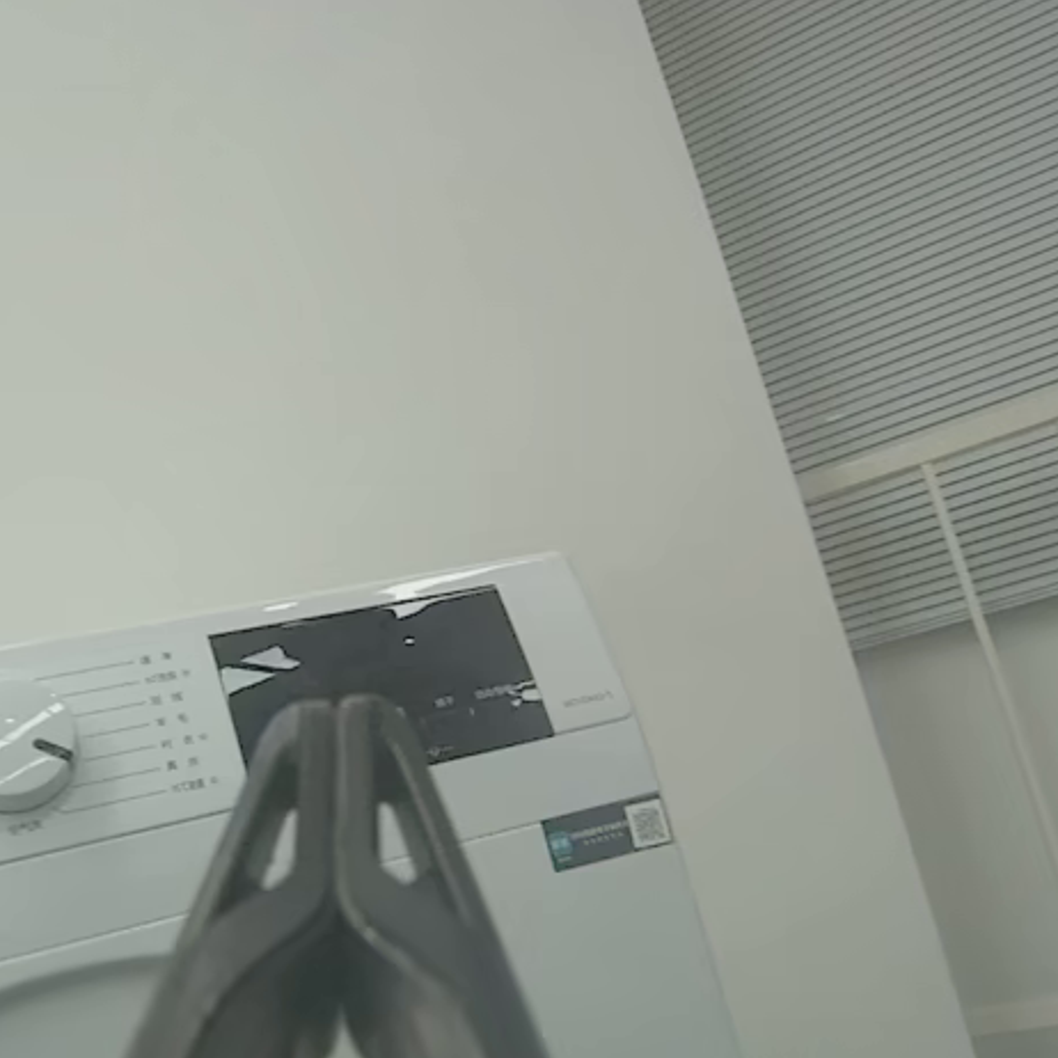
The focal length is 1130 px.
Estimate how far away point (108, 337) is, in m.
1.157
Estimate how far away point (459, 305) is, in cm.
127.0
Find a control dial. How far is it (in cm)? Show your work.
Location: (8, 747)
Endpoints: (9, 681), (9, 814)
Span in pixels = 814 − 681 = 133 px
True span ≈ 5.7 cm
Depth = focal length × true span ÷ span in pixels = 1130 × 5.7 ÷ 133 = 48.4 cm
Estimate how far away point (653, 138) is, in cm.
136.7
